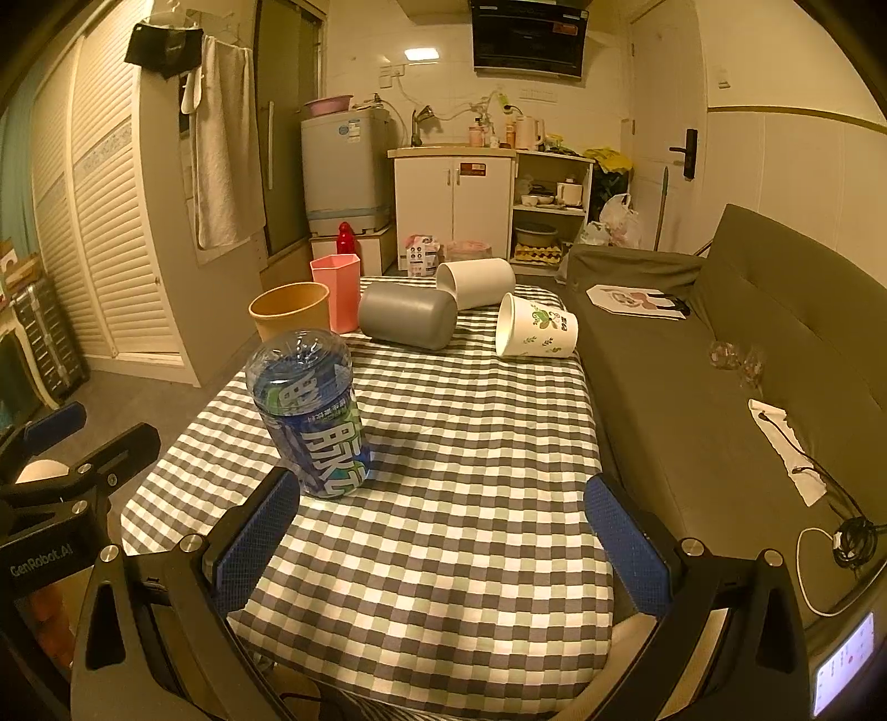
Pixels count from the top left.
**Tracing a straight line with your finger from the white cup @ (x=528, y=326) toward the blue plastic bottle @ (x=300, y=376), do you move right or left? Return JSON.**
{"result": "left"}

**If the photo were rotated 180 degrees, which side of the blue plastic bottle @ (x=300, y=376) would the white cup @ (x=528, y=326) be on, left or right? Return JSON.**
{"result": "left"}

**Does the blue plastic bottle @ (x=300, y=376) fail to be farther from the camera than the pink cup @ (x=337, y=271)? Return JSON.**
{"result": "yes"}

